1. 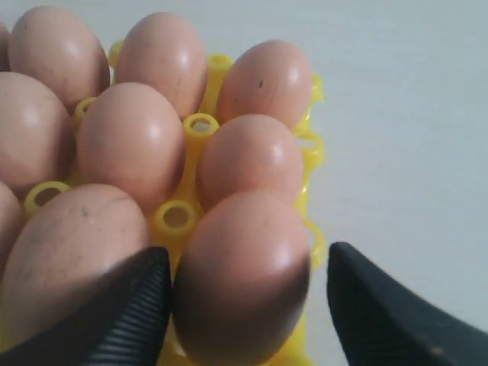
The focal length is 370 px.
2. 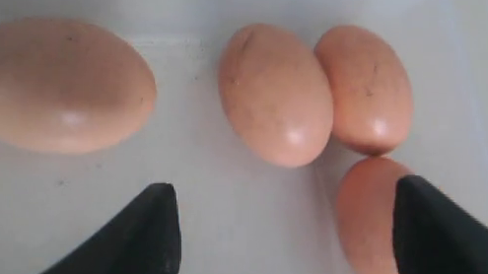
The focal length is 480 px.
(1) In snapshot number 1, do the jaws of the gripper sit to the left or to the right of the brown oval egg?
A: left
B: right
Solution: B
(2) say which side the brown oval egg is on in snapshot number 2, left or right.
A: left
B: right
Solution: A
